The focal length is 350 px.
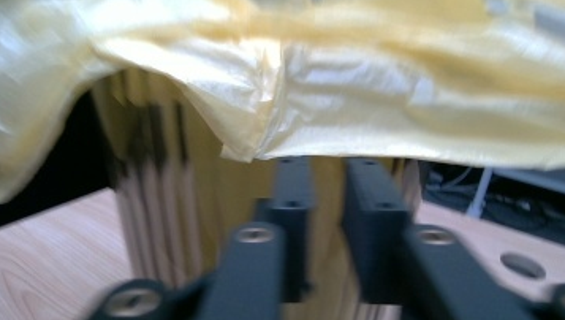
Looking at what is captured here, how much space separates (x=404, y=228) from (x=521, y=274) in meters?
0.438

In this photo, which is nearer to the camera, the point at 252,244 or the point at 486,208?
the point at 252,244

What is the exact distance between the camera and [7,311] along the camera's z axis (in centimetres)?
32.4

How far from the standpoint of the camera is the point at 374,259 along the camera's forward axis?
0.243 ft

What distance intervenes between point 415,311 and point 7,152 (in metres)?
0.114

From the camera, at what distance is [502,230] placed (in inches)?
19.25

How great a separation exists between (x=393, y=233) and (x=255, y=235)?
30mm

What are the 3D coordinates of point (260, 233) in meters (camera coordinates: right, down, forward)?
(-0.004, 0.015, 0.070)

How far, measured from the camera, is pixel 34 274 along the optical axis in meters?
0.367

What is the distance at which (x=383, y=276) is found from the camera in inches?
2.92

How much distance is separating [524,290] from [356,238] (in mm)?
415

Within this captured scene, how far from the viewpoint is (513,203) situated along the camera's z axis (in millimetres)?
1851

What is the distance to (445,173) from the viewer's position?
6.570ft

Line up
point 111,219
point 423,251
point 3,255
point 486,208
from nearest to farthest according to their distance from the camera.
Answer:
point 423,251 < point 3,255 < point 111,219 < point 486,208

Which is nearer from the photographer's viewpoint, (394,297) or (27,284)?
(394,297)

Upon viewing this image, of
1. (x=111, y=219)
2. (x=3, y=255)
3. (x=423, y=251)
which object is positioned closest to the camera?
(x=423, y=251)

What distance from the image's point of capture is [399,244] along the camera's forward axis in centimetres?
7.3

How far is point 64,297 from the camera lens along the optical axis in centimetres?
34.1

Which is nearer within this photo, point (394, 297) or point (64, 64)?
point (394, 297)

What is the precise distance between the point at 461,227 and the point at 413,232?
0.487 metres

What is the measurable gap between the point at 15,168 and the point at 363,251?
103mm

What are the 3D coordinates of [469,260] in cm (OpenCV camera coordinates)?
(3.4, 1.8, 6.1)

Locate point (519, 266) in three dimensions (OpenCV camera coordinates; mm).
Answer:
(297, 134, 416)
